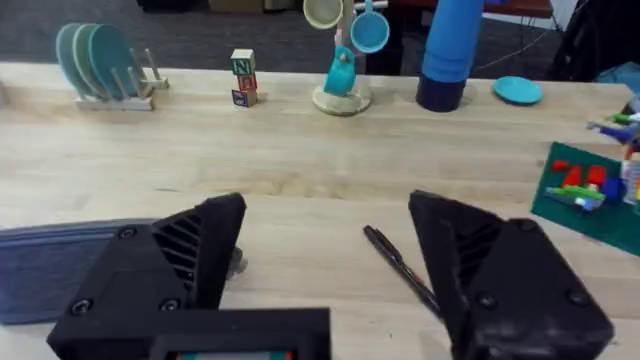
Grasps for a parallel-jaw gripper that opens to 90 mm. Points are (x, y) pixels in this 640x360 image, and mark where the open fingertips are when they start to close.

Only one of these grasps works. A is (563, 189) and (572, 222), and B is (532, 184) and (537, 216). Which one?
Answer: A

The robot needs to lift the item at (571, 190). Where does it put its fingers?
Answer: [[571, 183], [588, 232]]

